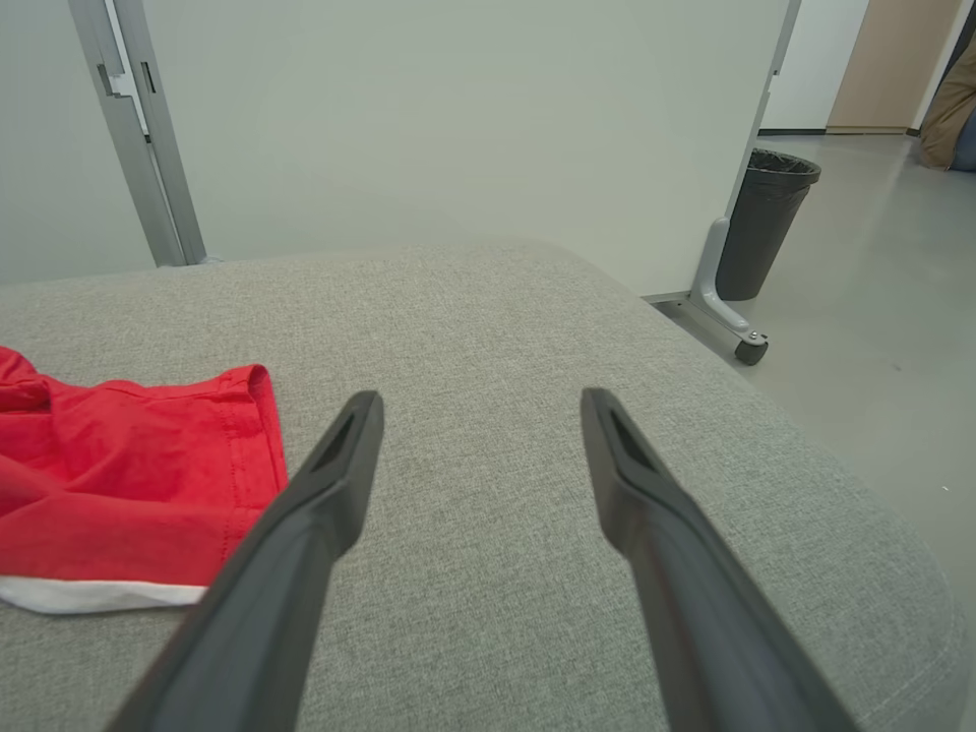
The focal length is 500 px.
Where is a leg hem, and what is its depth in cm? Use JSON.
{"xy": [250, 446], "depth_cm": 23.9}
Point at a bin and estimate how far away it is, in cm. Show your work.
Position in the image: (763, 218)
Endpoints: (741, 300), (789, 156)
Size in the image = √((789 − 741)² + (300 − 156)²) = 152 px
Actual size ≈ 33.6 cm
Distance = focal length × actual size ÷ size in the image = 500 × 33.6 ÷ 152 = 110.5 cm
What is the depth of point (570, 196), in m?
0.856
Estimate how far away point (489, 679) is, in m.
0.175
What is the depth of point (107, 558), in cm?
17.3
